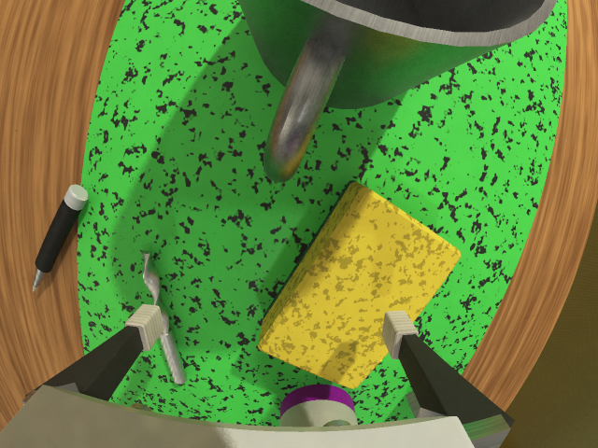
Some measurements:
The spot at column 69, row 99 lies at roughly 138 millimeters from the camera.
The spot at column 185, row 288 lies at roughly 165 millimeters from the camera.
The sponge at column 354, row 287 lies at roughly 130 millimeters from the camera.
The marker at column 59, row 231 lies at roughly 144 millimeters from the camera.
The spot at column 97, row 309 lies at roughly 170 millimeters from the camera.
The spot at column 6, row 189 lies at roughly 150 millimeters from the camera.
